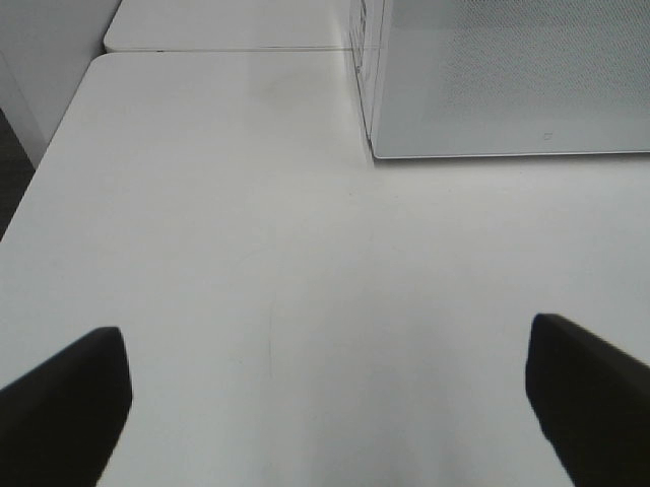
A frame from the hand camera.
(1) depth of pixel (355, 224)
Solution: In camera coordinates, pixel (355, 224) has a depth of 47.2 cm.
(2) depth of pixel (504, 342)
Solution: In camera coordinates, pixel (504, 342) has a depth of 38.7 cm.
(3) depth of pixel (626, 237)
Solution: In camera coordinates, pixel (626, 237) has a depth of 45.8 cm.
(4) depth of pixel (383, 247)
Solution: In camera coordinates, pixel (383, 247) has a depth of 45.3 cm.
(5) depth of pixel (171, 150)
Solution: In camera coordinates, pixel (171, 150) has a depth of 54.5 cm.
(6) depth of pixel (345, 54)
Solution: In camera coordinates, pixel (345, 54) has a depth of 68.2 cm.
